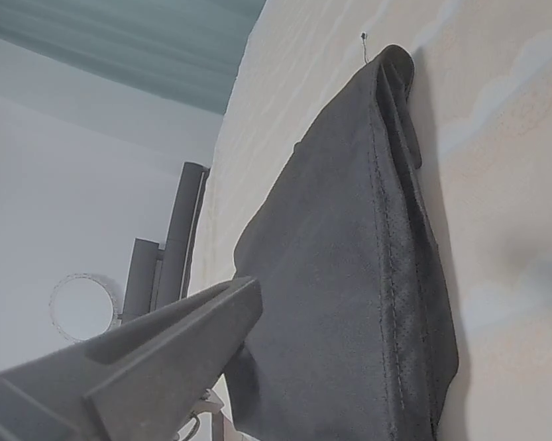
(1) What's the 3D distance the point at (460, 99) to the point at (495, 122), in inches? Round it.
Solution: 1
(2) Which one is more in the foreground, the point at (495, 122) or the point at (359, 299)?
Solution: point at (495, 122)
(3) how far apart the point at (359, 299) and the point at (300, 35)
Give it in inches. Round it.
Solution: 18
